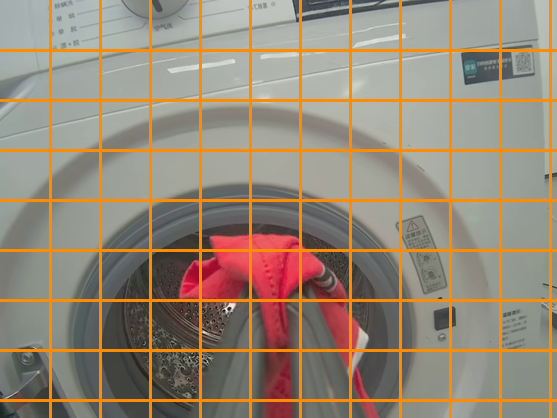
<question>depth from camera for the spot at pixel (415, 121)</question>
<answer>0.218m</answer>
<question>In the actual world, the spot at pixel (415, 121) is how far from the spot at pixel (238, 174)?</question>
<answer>0.143m</answer>
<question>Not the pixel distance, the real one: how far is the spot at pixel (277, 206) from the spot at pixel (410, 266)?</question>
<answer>0.133m</answer>
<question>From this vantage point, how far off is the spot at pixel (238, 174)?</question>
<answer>0.228m</answer>
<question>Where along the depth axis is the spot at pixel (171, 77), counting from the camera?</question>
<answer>0.201m</answer>
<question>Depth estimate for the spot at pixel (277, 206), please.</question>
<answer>0.240m</answer>
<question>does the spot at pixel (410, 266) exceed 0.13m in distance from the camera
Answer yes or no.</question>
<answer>yes</answer>
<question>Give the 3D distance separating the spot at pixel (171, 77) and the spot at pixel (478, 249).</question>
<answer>0.289m</answer>
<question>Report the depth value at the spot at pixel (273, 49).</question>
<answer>0.200m</answer>
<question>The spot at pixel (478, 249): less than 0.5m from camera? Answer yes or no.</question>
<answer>yes</answer>
